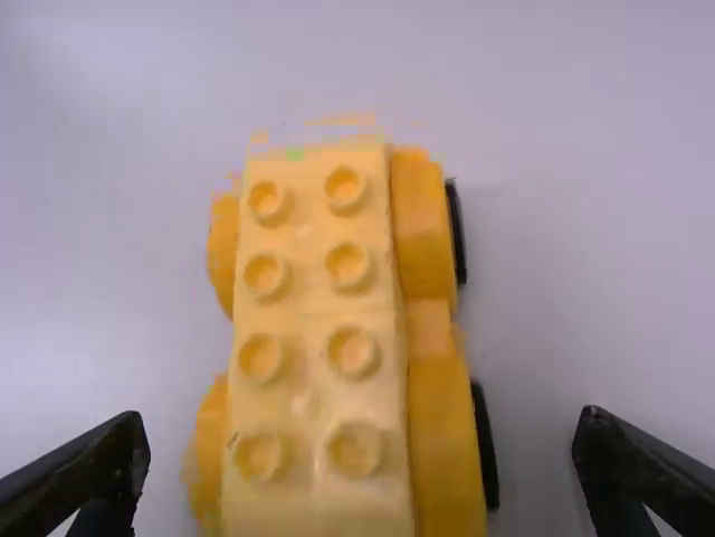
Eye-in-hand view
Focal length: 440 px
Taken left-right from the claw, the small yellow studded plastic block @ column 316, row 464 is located 0.007 m to the left.
